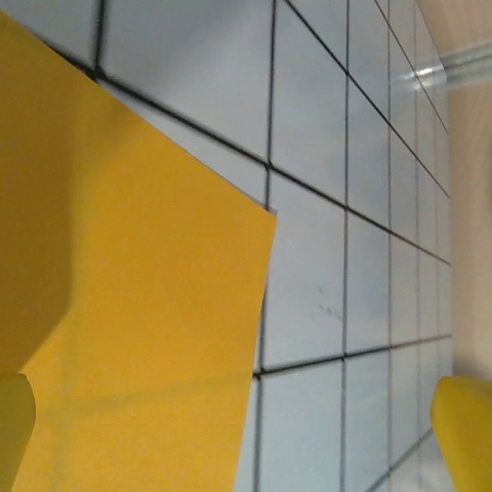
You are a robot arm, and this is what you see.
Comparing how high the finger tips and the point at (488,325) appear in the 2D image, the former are lower.
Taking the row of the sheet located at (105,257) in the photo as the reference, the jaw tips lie below it.
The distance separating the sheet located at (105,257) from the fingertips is 0.06 meters.
